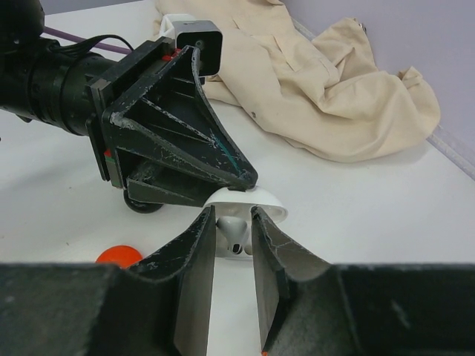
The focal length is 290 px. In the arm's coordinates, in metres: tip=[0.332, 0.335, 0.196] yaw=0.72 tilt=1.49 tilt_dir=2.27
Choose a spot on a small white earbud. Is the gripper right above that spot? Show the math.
Small white earbud: pixel (233, 228)
Spot straight below the gripper: (233, 212)
Offset right in the image ≈ 0.001 m
Offset up in the image ≈ -0.005 m
Image right, in the arm's axes = (cos(yaw), sin(yaw)) = (cos(0.72), sin(0.72)) = (0.752, 0.659)
Image up, in the arm's axes = (-sin(yaw), cos(yaw)) = (-0.659, 0.752)
Move = offset right · image right + offset up · image up = 0.001 · (0.752, 0.659) + (-0.005) · (-0.659, 0.752) = (0.004, -0.003) m
New position = tip + move = (0.332, 0.335) + (0.004, -0.003) = (0.336, 0.332) m
Distance to move = √(0.004² + (-0.003)²) = 0.005 m
Lined up (within 0.02 m)? 0.005 < 0.02, so yes
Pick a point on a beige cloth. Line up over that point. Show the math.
Beige cloth: pixel (319, 93)
Spot straight below the gripper: (233, 212)
Offset right in the image ≈ 0.151 m
Offset up in the image ≈ 0.273 m
Image right, in the arm's axes = (cos(yaw), sin(yaw)) = (cos(0.72), sin(0.72)) = (0.752, 0.659)
Image up, in the arm's axes = (-sin(yaw), cos(yaw)) = (-0.659, 0.752)
Move = offset right · image right + offset up · image up = 0.151 · (0.752, 0.659) + 0.273 · (-0.659, 0.752) = (-0.066, 0.305) m
New position = tip + move = (0.332, 0.335) + (-0.066, 0.305) = (0.266, 0.640) m
Distance to move = √((-0.066)² + 0.305²) = 0.312 m
Lined up before moving (within 0.02 m)? 0.312 ≥ 0.02, so no
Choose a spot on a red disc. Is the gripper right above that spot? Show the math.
Red disc: pixel (124, 256)
Spot straight below the gripper: (233, 212)
Offset right in the image ≈ -0.079 m
Offset up in the image ≈ 0.030 m, ignoring height (the point only appears below the landing spot because of the viewpoint)
Image right, in the arm's axes = (cos(yaw), sin(yaw)) = (cos(0.72), sin(0.72)) = (0.752, 0.659)
Image up, in the arm's axes = (-sin(yaw), cos(yaw)) = (-0.659, 0.752)
Move = offset right · image right + offset up · image up = -0.079 · (0.752, 0.659) + 0.030 · (-0.659, 0.752) = (-0.079, -0.030) m
New position = tip + move = (0.332, 0.335) + (-0.079, -0.030) = (0.253, 0.305) m
Distance to move = √((-0.079)² + (-0.030)²) = 0.085 m
Lined up (within 0.02 m)? 0.085 ≥ 0.02, so no
